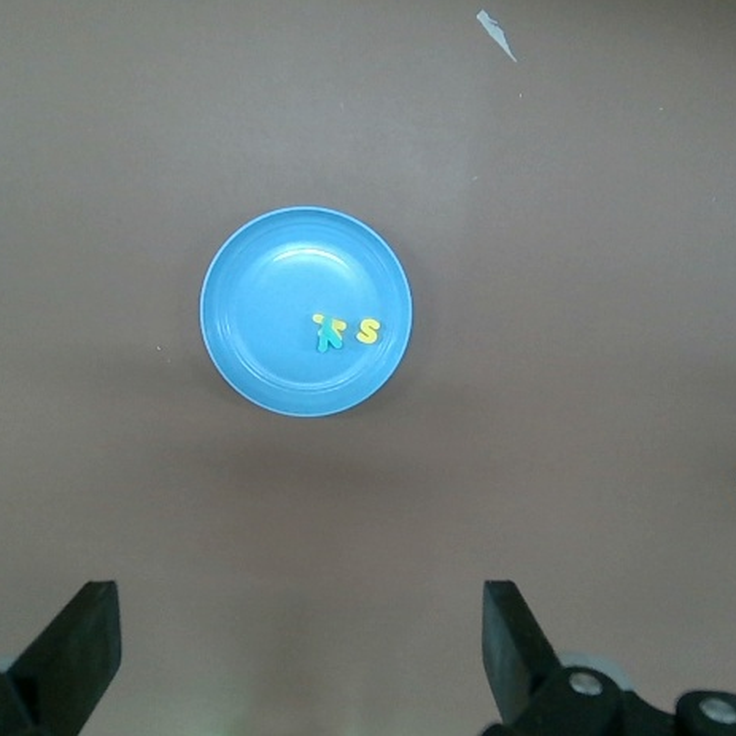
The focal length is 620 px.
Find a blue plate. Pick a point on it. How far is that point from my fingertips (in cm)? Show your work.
Where the fingertips would meet: pixel (303, 594), depth ≈ 16.4 cm
Blue plate: pixel (307, 294), depth ≈ 59.3 cm
Ahead = object depth − fingertip depth = 59.3 − 16.4 = 42.9 cm
Right of the fingertips ≈ -2.3 cm
Down from the fingertips ≈ -12.6 cm
Straight-line distance = √(ahead² + right² + down²) = √(42.9² + (-2.3)² + (-12.6)²) = 44.8 cm
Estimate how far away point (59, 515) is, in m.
0.633
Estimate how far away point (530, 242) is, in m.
0.594
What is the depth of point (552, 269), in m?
0.599
